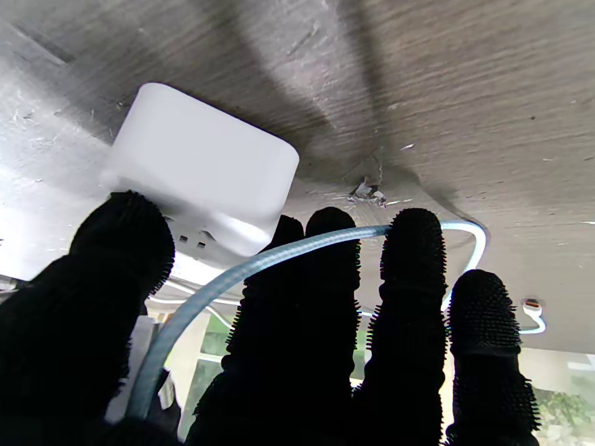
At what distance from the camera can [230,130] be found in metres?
0.094

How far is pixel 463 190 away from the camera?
0.112 m

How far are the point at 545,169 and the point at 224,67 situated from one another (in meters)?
0.091

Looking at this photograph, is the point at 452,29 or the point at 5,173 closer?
the point at 452,29

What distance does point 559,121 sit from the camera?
0.076 metres

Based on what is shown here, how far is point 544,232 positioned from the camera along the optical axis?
0.127 meters

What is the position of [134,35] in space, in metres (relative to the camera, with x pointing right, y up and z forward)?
(-0.037, 0.043, 0.081)

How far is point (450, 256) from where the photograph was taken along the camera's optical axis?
169 mm

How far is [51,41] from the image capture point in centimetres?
8.8

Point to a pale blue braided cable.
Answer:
(271, 261)

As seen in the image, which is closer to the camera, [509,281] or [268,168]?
[268,168]

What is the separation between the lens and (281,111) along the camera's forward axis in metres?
0.094

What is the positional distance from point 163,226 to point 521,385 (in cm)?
10.5

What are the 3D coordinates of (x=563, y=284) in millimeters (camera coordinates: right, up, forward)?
(146, -34, 177)

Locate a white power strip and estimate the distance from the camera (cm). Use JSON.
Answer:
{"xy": [201, 164], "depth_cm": 8.9}

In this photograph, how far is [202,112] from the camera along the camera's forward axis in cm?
9.2

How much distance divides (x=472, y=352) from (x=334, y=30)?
0.090m

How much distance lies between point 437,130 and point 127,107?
0.092 meters

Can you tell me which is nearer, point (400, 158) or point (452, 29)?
point (452, 29)
